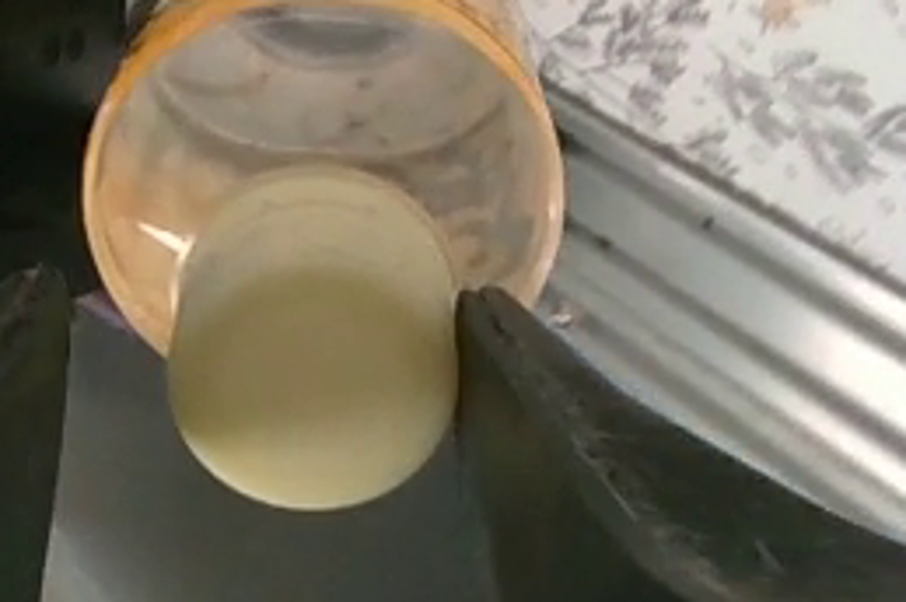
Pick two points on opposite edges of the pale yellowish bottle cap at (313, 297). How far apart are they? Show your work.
Physical size ≈ 3.5 cm
Endpoints: (307, 509), (318, 167)
Size in the image = √((318 − 307)² + (509 − 167)²) = 342 px
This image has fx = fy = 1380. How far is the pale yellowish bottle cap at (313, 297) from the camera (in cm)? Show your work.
Distance = focal length × physical size ÷ size in the image = 1380 × 3.5 ÷ 342 = 14.1 cm
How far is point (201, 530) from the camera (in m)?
0.79
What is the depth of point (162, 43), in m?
0.17
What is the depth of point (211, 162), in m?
0.17
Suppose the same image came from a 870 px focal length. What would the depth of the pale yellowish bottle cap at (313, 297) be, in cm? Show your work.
Distance = focal length × physical size ÷ size in the image = 870 × 3.5 ÷ 342 = 8.9 cm
